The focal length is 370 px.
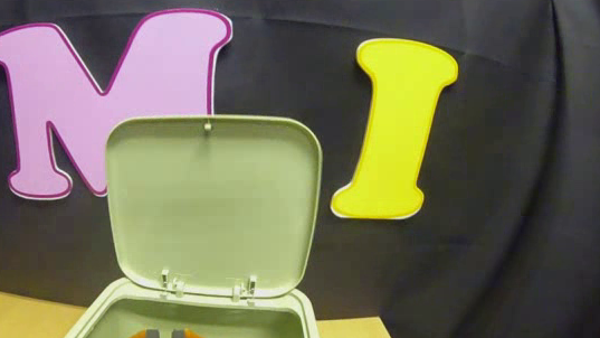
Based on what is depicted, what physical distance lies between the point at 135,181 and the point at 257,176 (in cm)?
10.6

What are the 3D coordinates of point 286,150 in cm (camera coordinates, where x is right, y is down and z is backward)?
(-1.1, -1.7, -29.6)

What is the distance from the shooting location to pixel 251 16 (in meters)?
0.409

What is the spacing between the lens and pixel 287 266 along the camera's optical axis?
1.053ft

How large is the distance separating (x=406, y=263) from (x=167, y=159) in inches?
18.41

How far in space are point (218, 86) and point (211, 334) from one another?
1.074 feet

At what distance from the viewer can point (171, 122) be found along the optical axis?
0.275 meters

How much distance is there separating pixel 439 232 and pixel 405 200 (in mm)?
109

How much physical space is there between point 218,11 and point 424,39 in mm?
283

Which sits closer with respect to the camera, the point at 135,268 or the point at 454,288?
the point at 135,268

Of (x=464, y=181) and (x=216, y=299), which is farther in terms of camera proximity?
(x=464, y=181)

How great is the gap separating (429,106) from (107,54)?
436 mm

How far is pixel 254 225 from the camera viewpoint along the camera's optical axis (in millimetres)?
309

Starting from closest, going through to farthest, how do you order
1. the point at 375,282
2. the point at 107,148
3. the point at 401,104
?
the point at 107,148
the point at 401,104
the point at 375,282

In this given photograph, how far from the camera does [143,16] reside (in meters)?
0.380

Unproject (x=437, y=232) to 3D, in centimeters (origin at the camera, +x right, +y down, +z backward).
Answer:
(24.0, 11.1, -56.7)

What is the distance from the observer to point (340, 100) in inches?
18.19

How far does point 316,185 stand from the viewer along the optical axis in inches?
12.09

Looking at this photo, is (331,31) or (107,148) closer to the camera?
(107,148)

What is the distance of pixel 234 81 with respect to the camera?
428 mm

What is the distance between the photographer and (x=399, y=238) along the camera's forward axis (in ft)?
1.838

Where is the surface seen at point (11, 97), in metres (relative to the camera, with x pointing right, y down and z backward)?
(-0.378, -0.120, -0.364)

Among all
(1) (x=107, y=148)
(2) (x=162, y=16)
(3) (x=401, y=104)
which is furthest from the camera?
(3) (x=401, y=104)
